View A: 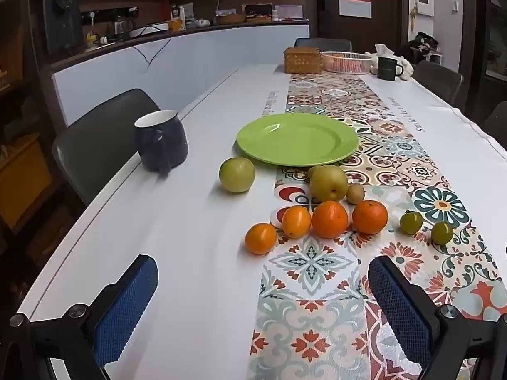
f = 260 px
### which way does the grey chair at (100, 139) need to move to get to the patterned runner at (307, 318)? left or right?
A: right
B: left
A: right

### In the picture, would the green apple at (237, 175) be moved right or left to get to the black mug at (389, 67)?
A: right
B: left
A: right

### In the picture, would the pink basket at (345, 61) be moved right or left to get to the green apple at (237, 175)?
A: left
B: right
A: left

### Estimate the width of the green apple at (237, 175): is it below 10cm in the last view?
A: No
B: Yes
B: Yes

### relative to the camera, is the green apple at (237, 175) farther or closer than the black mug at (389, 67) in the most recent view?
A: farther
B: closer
B: closer

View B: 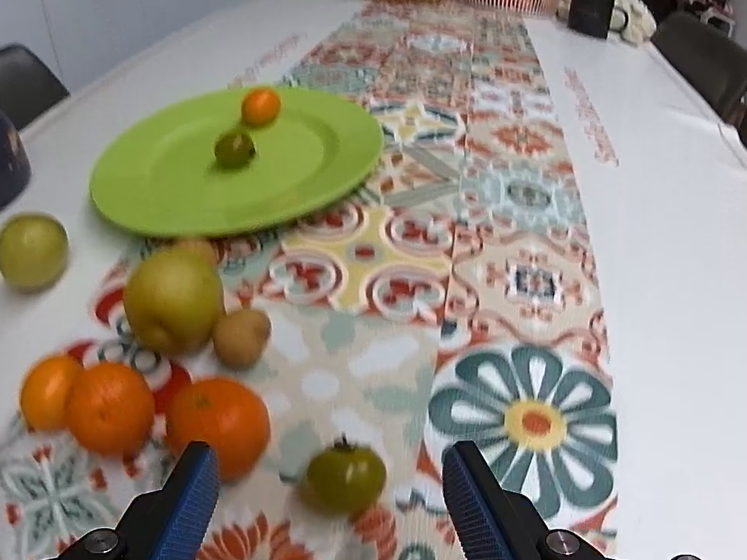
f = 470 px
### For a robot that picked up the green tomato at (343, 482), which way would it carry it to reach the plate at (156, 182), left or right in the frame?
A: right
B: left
B: left

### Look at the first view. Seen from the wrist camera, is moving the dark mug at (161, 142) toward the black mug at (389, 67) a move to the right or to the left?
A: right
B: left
A: right

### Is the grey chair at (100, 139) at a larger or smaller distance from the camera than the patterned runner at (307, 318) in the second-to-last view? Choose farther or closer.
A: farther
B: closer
A: farther

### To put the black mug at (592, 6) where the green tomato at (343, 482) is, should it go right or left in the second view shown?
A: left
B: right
A: left

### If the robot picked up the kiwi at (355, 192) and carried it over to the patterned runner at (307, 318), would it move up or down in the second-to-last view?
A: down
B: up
A: down

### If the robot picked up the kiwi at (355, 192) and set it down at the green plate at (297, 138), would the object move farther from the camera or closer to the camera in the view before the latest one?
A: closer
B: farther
B: farther

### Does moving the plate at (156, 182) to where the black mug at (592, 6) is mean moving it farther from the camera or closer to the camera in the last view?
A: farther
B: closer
A: farther

